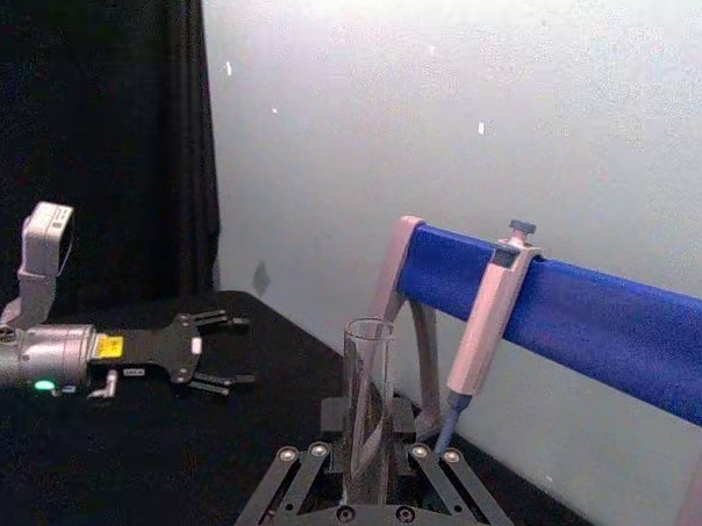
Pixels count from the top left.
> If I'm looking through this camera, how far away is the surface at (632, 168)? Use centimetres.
38.2 centimetres.
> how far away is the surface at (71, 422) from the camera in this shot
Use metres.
0.529 metres.
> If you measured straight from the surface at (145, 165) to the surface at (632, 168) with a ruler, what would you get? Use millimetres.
900 millimetres.
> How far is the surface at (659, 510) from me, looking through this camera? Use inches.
15.8 inches.
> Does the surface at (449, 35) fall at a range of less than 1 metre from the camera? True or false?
True.
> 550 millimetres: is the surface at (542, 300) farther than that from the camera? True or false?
False.
